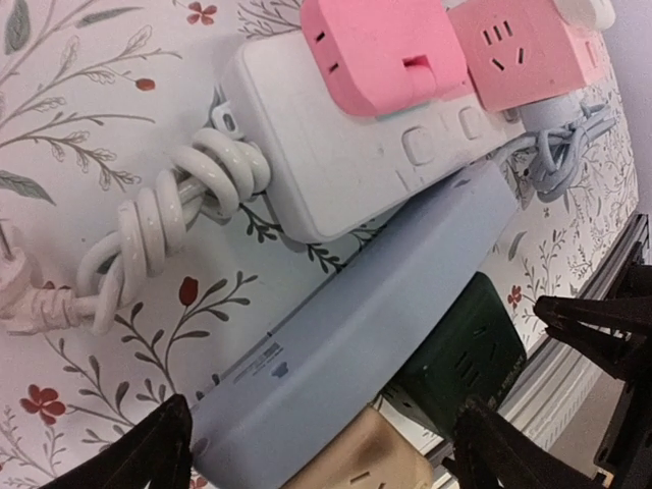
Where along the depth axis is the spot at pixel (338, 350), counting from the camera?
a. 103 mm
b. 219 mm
a
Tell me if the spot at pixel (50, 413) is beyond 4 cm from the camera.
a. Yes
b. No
a
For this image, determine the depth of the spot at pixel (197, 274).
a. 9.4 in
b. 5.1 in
b
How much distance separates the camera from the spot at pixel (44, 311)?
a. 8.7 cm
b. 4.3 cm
a
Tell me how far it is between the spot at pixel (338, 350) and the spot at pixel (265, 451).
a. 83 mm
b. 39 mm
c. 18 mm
b
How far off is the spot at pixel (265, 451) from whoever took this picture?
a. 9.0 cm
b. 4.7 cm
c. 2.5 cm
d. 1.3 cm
a
